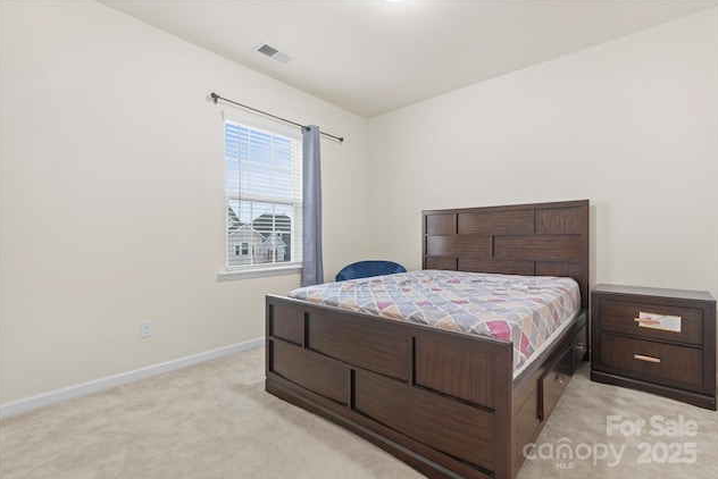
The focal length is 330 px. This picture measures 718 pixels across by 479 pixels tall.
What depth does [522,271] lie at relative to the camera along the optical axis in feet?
10.1

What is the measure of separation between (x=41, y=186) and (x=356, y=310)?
2.08 m

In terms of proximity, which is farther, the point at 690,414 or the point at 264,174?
the point at 264,174

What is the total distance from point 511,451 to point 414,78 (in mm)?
3205

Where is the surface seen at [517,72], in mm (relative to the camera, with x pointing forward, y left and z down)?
(3199, -1540, -1626)

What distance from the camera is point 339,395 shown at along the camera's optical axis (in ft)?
5.94

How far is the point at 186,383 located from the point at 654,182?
12.5ft

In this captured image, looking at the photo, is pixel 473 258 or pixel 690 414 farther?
pixel 473 258

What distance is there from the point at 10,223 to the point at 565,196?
4024 millimetres

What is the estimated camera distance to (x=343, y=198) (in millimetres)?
4119

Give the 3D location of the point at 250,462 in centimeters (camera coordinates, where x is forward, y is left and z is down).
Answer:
(150, 49, 102)

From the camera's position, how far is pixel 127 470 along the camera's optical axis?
1.45 meters

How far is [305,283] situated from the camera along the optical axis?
354cm

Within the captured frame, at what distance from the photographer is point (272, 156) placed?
11.1 ft

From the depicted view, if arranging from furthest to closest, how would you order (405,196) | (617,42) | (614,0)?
1. (405,196)
2. (617,42)
3. (614,0)

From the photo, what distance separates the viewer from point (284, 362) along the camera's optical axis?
2.12 m

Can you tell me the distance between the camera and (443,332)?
1415 millimetres

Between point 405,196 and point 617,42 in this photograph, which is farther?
point 405,196

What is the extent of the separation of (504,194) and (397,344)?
236 cm

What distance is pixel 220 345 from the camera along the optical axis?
2934 mm

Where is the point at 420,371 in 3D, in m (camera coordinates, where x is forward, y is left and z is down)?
(1.48, -0.28, 0.60)

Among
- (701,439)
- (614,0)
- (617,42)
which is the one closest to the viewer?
(701,439)

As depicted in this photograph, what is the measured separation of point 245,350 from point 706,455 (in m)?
3.10
